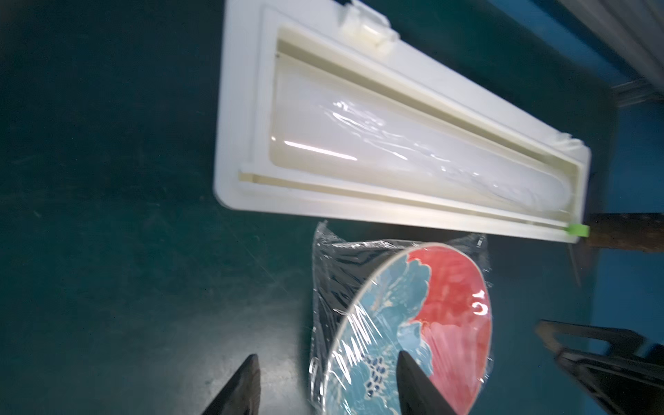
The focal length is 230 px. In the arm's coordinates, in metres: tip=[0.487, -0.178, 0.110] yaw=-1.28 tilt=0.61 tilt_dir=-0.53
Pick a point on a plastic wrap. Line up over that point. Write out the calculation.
Plastic wrap: at (402, 296)
Going straight down, the gripper lands at: (273, 281)
Offset right in the image ≈ 0.111 m
Offset up in the image ≈ -0.023 m
Image right, in the arm's axes = (cos(yaw), sin(yaw)) = (cos(-1.28), sin(-1.28)) = (0.287, -0.958)
Image up, in the arm's axes = (-sin(yaw), cos(yaw)) = (0.958, 0.287)
Move = offset right × image right + offset up × image up = 0.111 × (0.287, -0.958) + (-0.023) × (0.958, 0.287) = (0.010, -0.113) m
Target = tip + move = (0.487, -0.178) + (0.010, -0.113) = (0.497, -0.291) m
Length of the move = √(0.010² + (-0.113)²) = 0.113 m
Lined up before moving (within 0.02 m)? 0.113 ≥ 0.02, so no
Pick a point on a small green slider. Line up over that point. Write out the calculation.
Small green slider: at (577, 229)
Going straight down, the gripper lands at: (273, 281)
Offset right in the image ≈ 0.284 m
Offset up in the image ≈ 0.031 m
Image right, in the arm's axes = (cos(yaw), sin(yaw)) = (cos(-1.28), sin(-1.28)) = (0.287, -0.958)
Image up, in the arm's axes = (-sin(yaw), cos(yaw)) = (0.958, 0.287)
Move = offset right × image right + offset up × image up = 0.284 × (0.287, -0.958) + 0.031 × (0.958, 0.287) = (0.111, -0.263) m
Target = tip + move = (0.487, -0.178) + (0.111, -0.263) = (0.598, -0.441) m
Length of the move = √(0.111² + (-0.263)²) = 0.285 m
Lined up before moving (within 0.02 m)? 0.285 ≥ 0.02, so no
